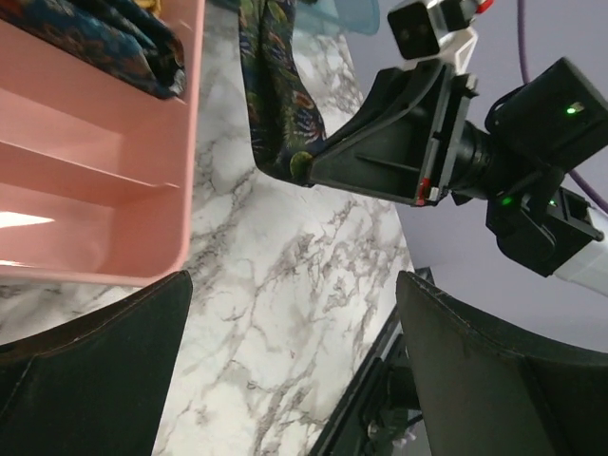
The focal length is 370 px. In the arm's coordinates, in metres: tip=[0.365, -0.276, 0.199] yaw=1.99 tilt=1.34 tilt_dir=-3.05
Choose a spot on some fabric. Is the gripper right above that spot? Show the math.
Fabric: at (286, 121)
Where the gripper would land: (83, 306)
Error right in the image ≈ 0.048 m
Error up in the image ≈ 0.117 m
Image right, in the arm's axes = (cos(yaw), sin(yaw)) = (cos(1.99), sin(1.99)) = (-0.407, 0.913)
Image up, in the arm's axes = (-sin(yaw), cos(yaw)) = (-0.913, -0.407)
Move = error right * image right + error up * image up = 0.048 * (-0.407, 0.913) + 0.117 * (-0.913, -0.407) = (-0.126, -0.004) m
Target = tip + move = (0.365, -0.276) + (-0.126, -0.004) = (0.239, -0.280) m
Length of the move = sqrt((-0.126)^2 + (-0.004)^2) = 0.126 m
Lined up (within 0.02 m)? 0.126 >= 0.02, so no
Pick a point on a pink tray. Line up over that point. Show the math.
Pink tray: at (98, 152)
Where the gripper would land: (83, 306)
Error right in the image ≈ -0.011 m (measured in the arm's xy plane; from this camera angle, the point appears right of the landing spot)
Error up in the image ≈ 0.111 m
Image right, in the arm's axes = (cos(yaw), sin(yaw)) = (cos(1.99), sin(1.99)) = (-0.407, 0.913)
Image up, in the arm's axes = (-sin(yaw), cos(yaw)) = (-0.913, -0.407)
Move = error right * image right + error up * image up = -0.011 * (-0.407, 0.913) + 0.111 * (-0.913, -0.407) = (-0.097, -0.055) m
Target = tip + move = (0.365, -0.276) + (-0.097, -0.055) = (0.268, -0.331) m
Length of the move = sqrt((-0.097)^2 + (-0.055)^2) = 0.112 m
Lined up before moving (within 0.02 m)? 0.112 >= 0.02, so no
